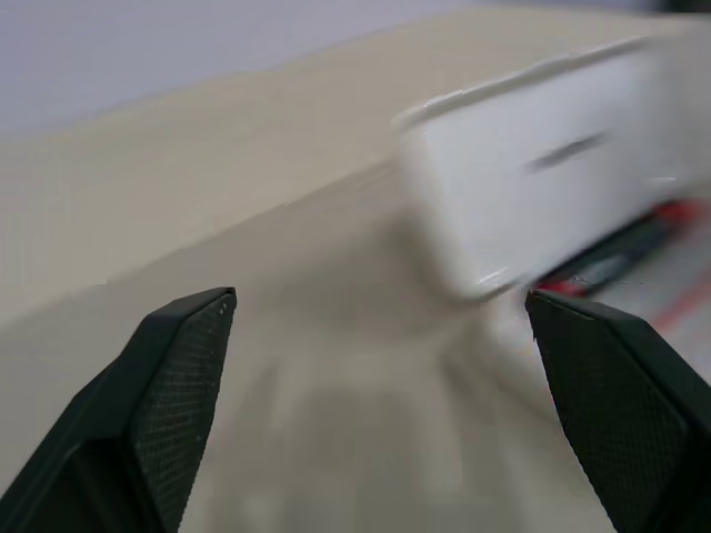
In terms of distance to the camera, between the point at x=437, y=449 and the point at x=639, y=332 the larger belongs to the point at x=437, y=449.
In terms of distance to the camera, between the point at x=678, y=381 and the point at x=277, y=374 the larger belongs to the point at x=277, y=374.
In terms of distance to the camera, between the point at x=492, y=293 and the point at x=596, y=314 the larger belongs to the point at x=492, y=293.
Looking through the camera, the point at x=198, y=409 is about 7.8 cm away.
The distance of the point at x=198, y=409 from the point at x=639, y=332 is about 7.7 cm.
